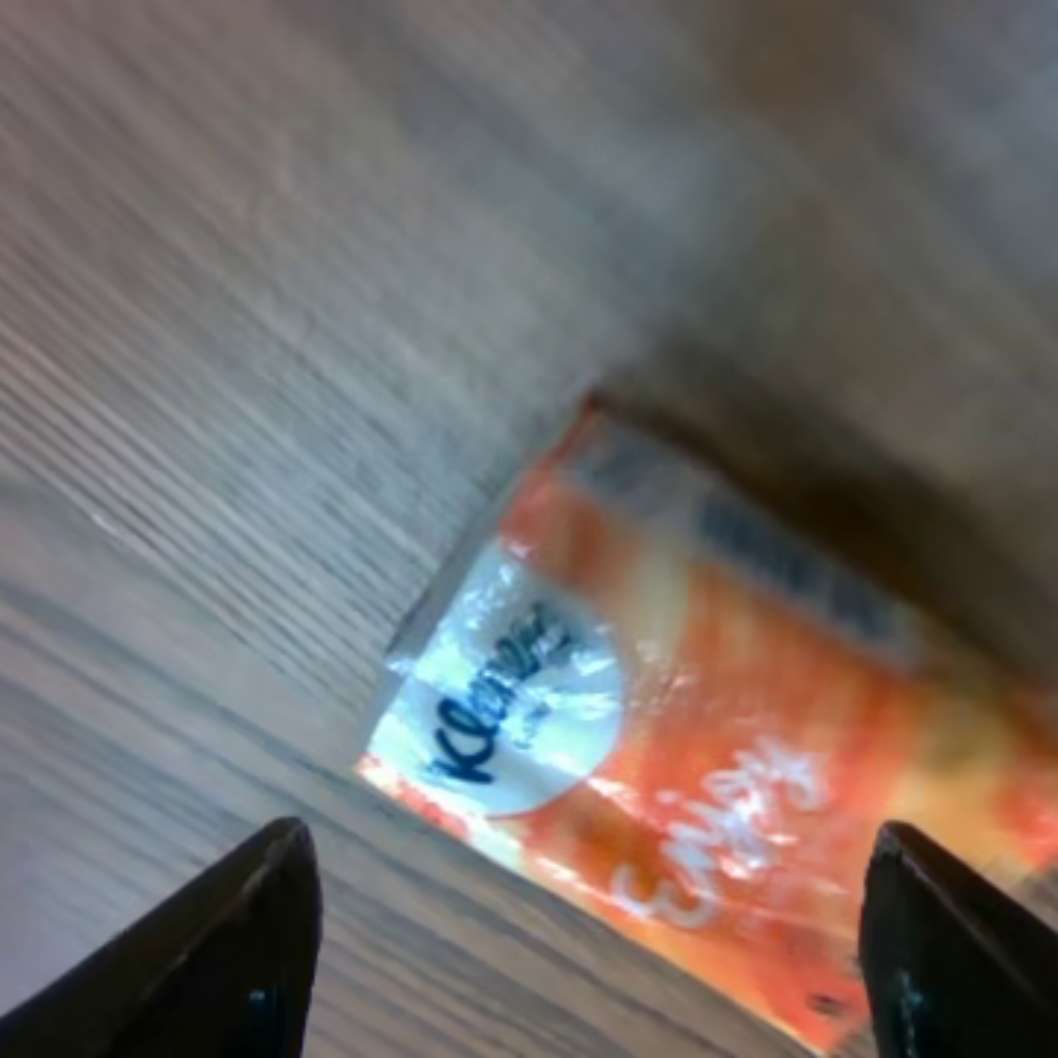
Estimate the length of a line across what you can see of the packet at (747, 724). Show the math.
Physical span ≈ 4.9 cm
Opposite edges: (612, 924), (850, 574)
Span in the image = √((850 − 612)² + (924 − 574)²) = 423 px
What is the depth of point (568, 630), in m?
0.101
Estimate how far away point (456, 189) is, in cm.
11.4
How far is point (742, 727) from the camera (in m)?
0.101
